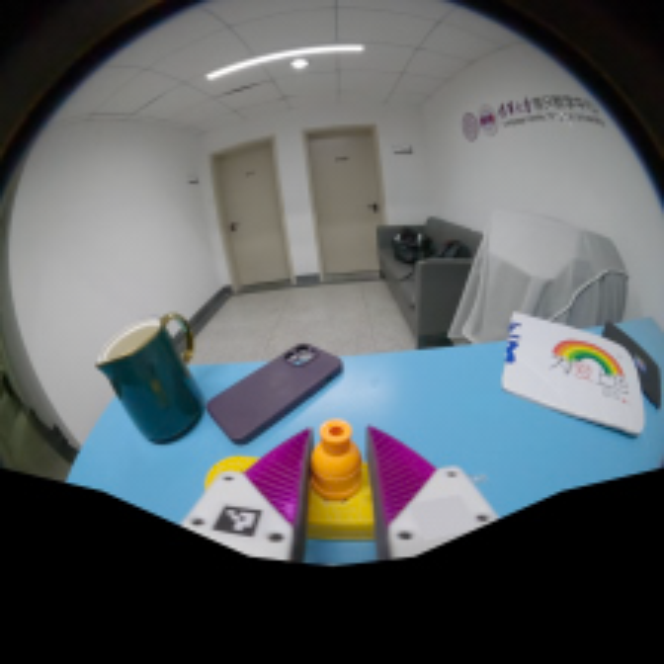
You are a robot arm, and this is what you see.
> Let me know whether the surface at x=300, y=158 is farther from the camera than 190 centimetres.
yes
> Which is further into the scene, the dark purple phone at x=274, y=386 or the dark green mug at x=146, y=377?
the dark purple phone
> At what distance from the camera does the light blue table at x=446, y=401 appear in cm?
25.1 centimetres
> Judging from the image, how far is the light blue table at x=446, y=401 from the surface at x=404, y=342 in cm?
173.2 centimetres
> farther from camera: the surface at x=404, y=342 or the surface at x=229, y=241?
the surface at x=229, y=241
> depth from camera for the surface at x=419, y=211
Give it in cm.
295.8 centimetres
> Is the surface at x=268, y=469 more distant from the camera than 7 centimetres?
yes
